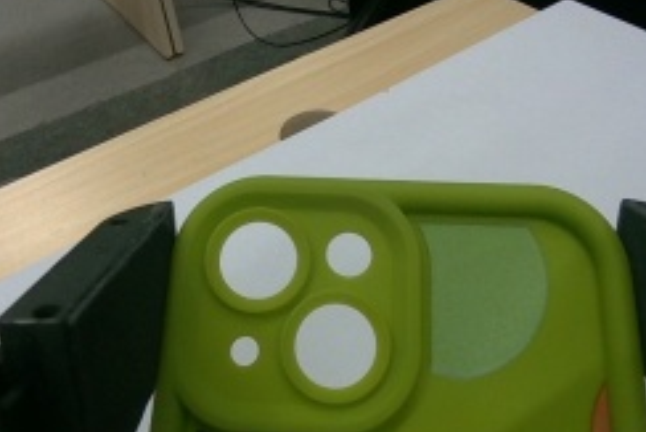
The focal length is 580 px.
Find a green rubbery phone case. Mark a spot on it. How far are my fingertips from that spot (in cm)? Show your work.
Where the fingertips would meet: at (395, 232), depth: about 11.4 cm
Green rubbery phone case: at (403, 367), depth: about 8.4 cm
Forward = object depth - fingertip depth = 8.4 - 11.4 = -3.0 cm
Right of the fingertips: about -0.1 cm
Down from the fingertips: about 1.8 cm
Straight-line distance = sqrt(forward^2 + right^2 + down^2) = sqrt((-3.0)^2 + (-0.1)^2 + 1.8^2) = 3.5 cm
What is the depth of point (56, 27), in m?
1.780
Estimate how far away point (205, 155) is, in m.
0.382
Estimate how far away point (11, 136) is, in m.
1.408
